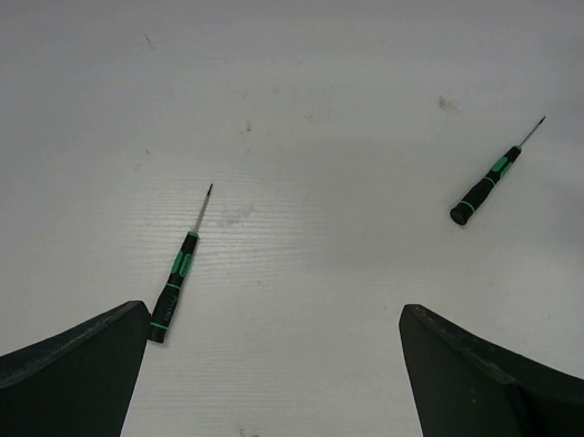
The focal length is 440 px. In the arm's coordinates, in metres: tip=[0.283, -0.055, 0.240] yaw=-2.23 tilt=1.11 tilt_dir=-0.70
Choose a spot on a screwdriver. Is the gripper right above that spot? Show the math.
Screwdriver: at (167, 303)
Spot straight below the gripper: (265, 341)
Gap right in the picture: about -0.081 m
Gap up in the picture: about 0.030 m
Picture right, in the arm's axes = (cos(yaw), sin(yaw)) = (cos(-2.23), sin(-2.23)) = (-0.612, -0.790)
Picture up, in the arm's axes = (-sin(yaw), cos(yaw)) = (0.790, -0.612)
Move = gap right * picture right + gap up * picture up = -0.081 * (-0.612, -0.790) + 0.030 * (0.790, -0.612) = (0.073, 0.046) m
New position = tip + move = (0.283, -0.055) + (0.073, 0.046) = (0.356, -0.009) m
Length of the move = sqrt(0.073^2 + 0.046^2) = 0.086 m
Lined up (within 0.02 m)? 0.086 >= 0.02, so no
